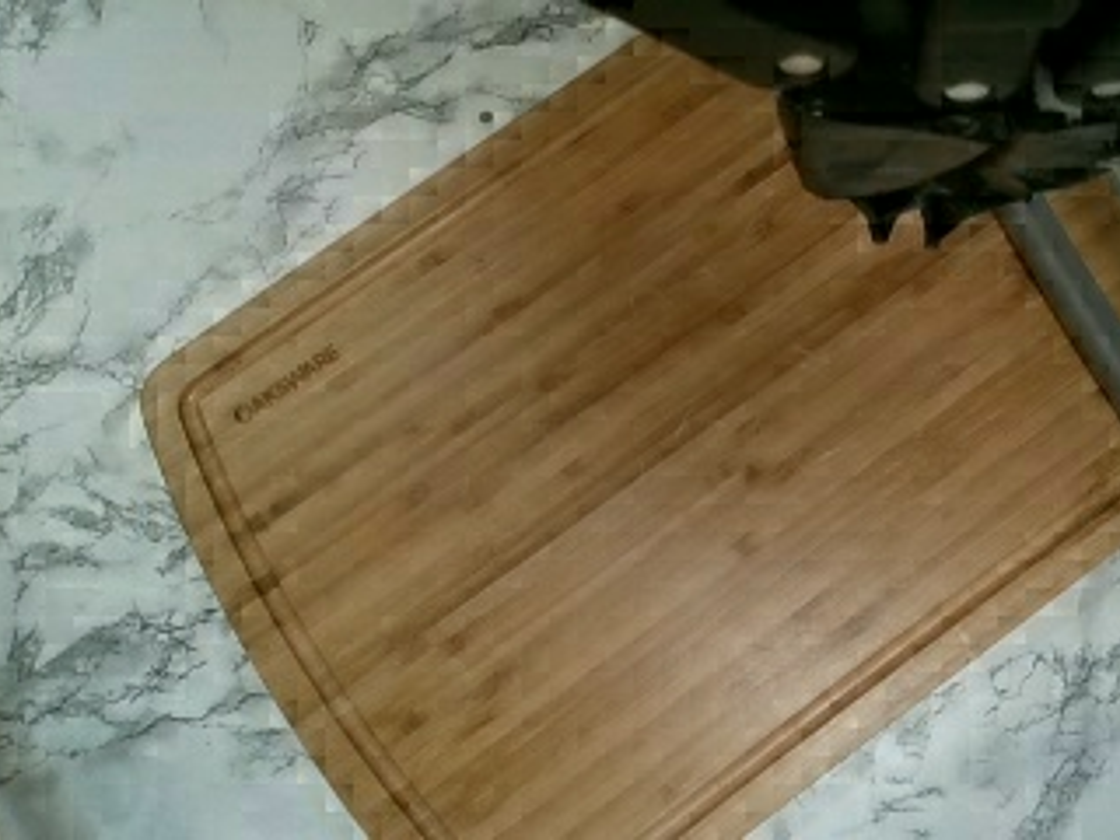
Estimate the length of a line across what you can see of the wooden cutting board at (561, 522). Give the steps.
Physical size: about 34.7 cm
Opposite edges: (285, 710), (995, 228)
Size in pixels = sqrt((995 - 285)^2 + (710 - 228)^2) = 858 px
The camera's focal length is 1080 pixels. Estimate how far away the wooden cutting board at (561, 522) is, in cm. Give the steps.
Depth = focal length * physical size / size in pixels = 1080 * 34.7 / 858 = 43.7 cm
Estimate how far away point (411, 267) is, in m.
0.458
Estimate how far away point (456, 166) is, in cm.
46.6
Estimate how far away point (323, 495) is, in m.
0.442
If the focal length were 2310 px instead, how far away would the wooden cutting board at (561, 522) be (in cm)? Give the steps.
Depth = focal length * physical size / size in pixels = 2310 * 34.7 / 858 = 93.4 cm
